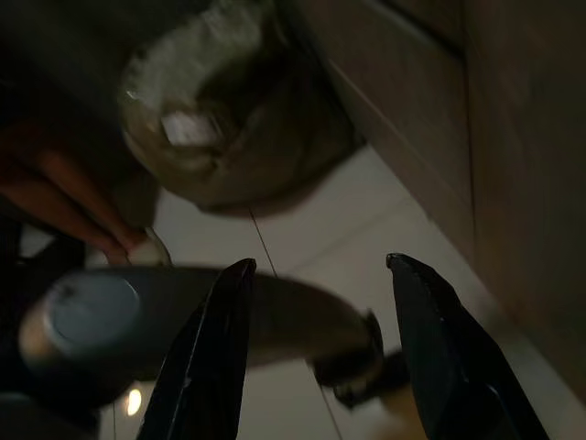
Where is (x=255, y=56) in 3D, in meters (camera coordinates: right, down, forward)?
(-0.076, -0.317, 0.780)

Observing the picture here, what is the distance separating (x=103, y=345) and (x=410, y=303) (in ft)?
0.685

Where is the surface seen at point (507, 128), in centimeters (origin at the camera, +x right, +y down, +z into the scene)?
(17.3, -6.4, 30.0)

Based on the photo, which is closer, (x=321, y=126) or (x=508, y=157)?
(x=508, y=157)

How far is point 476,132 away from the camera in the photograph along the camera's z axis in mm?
355

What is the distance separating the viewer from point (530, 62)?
0.232 m

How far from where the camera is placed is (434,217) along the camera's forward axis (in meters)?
0.776

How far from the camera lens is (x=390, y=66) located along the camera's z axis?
18.83 inches

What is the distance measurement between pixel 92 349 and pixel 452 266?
685 millimetres

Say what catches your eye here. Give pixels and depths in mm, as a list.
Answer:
- bag [211,128]: 786 mm

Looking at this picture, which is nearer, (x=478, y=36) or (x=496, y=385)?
(x=496, y=385)

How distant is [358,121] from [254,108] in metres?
0.253

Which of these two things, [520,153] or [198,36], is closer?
[520,153]

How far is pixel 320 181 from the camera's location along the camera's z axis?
3.346 ft

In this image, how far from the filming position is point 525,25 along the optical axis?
0.722ft

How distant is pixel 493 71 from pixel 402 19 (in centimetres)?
13.7

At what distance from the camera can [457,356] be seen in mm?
71

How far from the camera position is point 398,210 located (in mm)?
871
